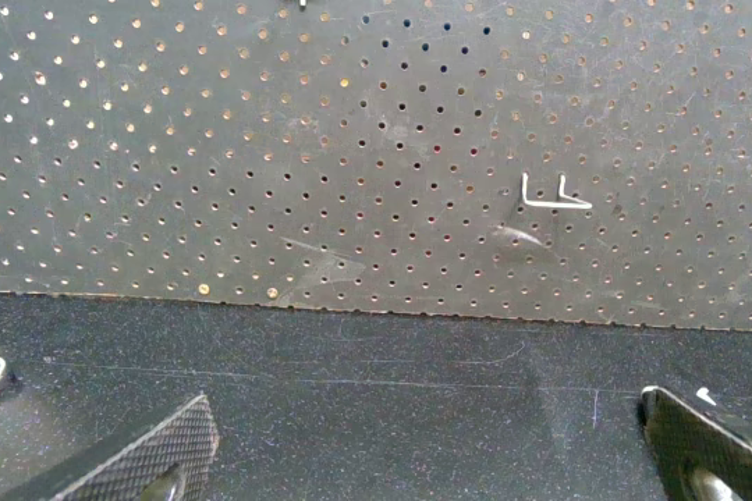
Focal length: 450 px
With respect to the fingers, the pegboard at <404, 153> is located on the left.
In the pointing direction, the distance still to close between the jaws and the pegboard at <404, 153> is nine inches.
